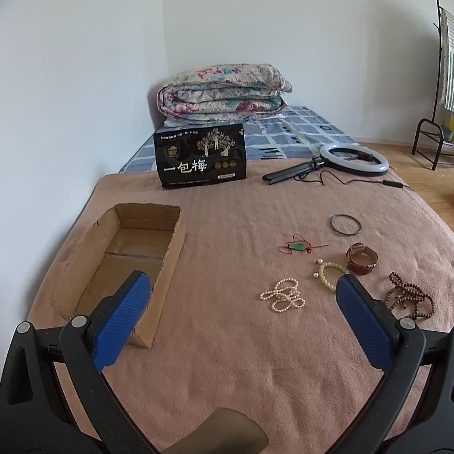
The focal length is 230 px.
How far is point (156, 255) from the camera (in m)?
0.38
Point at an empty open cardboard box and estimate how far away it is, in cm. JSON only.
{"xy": [122, 260], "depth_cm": 37.5}
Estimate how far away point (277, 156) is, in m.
0.76
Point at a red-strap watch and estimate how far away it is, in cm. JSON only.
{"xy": [361, 258], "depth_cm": 36.3}
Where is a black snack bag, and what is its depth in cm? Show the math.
Pixel: (201, 156)
Edges: (197, 124), (202, 185)
Size in pixels = √((202 − 197)² + (185 − 124)²) = 61 px
Physical size ≈ 15.8 cm
Depth = focal length × physical size ÷ size in pixels = 230 × 15.8 ÷ 61 = 59.6 cm
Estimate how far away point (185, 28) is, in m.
1.19
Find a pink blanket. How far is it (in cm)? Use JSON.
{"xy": [225, 346], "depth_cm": 25.9}
